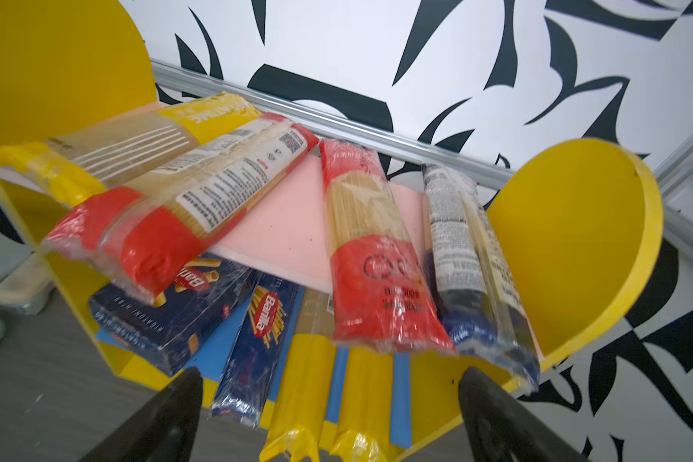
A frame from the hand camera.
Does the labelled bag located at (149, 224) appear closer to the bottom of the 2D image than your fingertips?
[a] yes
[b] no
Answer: [b]
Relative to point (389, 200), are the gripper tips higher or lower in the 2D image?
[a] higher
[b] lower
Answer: [b]
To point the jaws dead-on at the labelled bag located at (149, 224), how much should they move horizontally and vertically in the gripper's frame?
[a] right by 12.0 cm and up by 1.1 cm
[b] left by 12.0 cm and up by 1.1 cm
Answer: [b]
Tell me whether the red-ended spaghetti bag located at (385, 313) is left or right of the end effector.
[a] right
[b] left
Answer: [a]
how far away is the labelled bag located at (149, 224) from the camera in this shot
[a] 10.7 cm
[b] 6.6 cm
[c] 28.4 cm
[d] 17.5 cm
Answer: [d]
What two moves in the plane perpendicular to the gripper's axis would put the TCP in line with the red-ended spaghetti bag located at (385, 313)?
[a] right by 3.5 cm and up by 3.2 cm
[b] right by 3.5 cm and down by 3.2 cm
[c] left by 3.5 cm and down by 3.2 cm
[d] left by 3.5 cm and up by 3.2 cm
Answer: [b]
